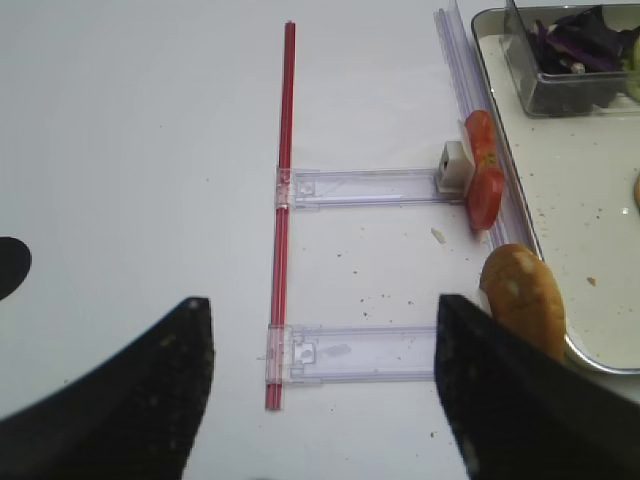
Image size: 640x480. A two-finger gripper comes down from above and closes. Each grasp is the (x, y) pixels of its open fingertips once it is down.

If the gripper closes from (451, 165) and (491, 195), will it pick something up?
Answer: No

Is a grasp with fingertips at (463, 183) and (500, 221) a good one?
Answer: No

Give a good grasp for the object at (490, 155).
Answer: [[422, 176], [510, 173]]

